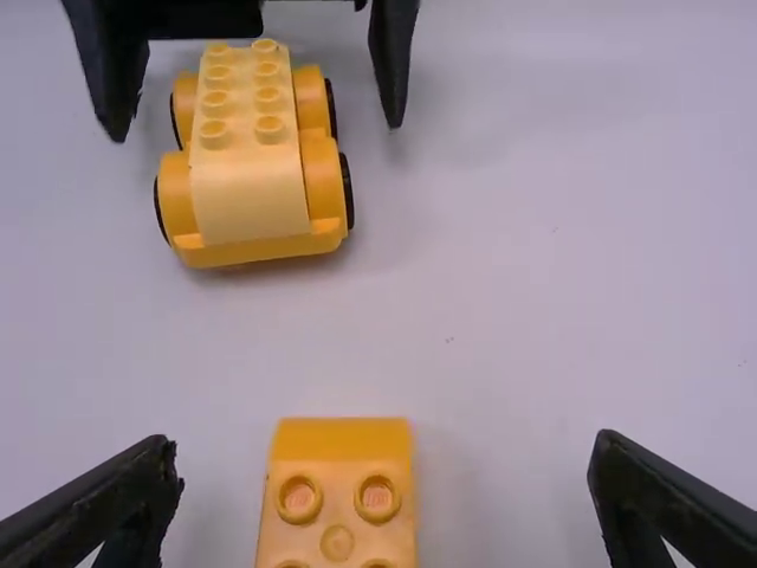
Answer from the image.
If the photo were rotated 90 degrees clockwise, which would be further left: the yellow car at (x=256, y=188) or the yellow block at (x=340, y=491)?
the yellow block

Which border of the frame, right or left, lies furthest from the yellow car at (x=256, y=188)?
right

Suppose the picture is shown in a mirror. Does the yellow car at (x=256, y=188) then appear on the left?
no

